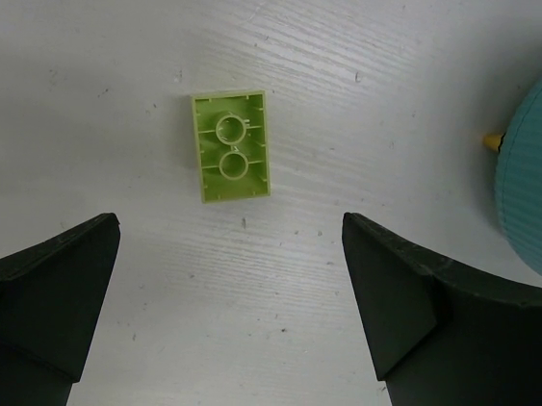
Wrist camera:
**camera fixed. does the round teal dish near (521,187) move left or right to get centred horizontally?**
Left

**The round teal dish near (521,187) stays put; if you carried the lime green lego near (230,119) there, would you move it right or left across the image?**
Right

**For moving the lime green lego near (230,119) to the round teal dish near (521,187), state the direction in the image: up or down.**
Down

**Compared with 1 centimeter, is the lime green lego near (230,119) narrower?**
No

